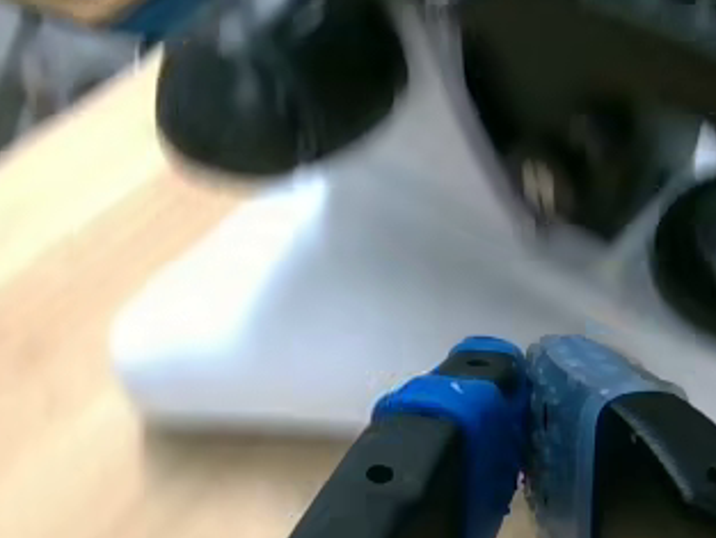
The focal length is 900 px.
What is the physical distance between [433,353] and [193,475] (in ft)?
0.34

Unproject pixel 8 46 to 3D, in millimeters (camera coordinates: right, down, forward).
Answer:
(-497, -313, 1389)

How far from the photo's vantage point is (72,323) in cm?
37.1

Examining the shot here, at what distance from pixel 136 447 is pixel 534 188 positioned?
0.582ft

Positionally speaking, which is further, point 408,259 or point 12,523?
point 12,523

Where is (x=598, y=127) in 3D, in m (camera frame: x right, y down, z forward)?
(0.058, -0.034, 0.216)

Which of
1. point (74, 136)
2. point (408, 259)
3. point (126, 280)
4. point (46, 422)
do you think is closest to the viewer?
point (408, 259)

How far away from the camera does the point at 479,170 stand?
0.25 meters

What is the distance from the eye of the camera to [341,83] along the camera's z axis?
0.23 m

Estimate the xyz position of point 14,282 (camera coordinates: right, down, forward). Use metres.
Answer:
(-0.142, 0.007, 0.392)

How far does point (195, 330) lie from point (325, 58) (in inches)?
4.25

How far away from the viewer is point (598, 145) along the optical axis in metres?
0.22

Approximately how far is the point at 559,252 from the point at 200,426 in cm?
14.8

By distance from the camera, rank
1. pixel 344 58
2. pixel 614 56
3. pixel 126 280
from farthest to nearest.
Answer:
pixel 126 280
pixel 344 58
pixel 614 56

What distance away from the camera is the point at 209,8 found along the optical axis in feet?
0.76

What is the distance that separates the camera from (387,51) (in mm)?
238

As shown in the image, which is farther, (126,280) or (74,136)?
(74,136)

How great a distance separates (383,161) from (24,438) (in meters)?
0.17

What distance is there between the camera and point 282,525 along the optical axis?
295 mm

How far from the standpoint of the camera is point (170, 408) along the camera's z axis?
1.014ft

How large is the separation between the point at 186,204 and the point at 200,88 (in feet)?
0.61

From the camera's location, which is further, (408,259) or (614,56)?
(408,259)

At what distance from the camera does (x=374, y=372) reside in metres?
0.27
